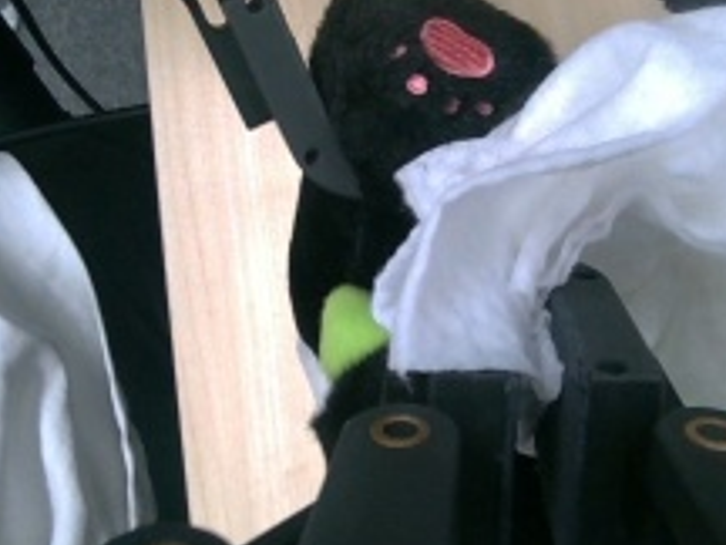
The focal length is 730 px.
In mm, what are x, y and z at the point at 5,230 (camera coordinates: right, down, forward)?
(-160, -19, 345)

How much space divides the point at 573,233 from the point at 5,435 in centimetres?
26.0

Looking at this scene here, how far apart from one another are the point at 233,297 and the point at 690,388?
175mm

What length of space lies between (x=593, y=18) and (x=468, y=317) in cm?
19.9

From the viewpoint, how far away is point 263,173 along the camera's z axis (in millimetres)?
254

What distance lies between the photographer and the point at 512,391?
0.079 metres

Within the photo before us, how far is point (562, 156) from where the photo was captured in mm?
82

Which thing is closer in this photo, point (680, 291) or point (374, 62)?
point (680, 291)

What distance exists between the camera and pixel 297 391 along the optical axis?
0.781 ft

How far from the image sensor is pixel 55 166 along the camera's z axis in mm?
368

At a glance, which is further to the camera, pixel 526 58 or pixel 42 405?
pixel 42 405

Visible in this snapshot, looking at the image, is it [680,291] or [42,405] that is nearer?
[680,291]

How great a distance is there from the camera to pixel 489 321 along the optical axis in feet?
0.279

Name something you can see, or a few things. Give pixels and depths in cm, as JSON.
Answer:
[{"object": "white wipe", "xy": [717, 173], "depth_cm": 8.3}]

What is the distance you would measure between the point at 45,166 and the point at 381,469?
34.7cm

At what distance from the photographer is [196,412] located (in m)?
0.242

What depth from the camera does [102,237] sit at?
346 millimetres

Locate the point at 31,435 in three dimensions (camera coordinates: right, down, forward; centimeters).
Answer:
(-12.6, 6.2, 29.4)
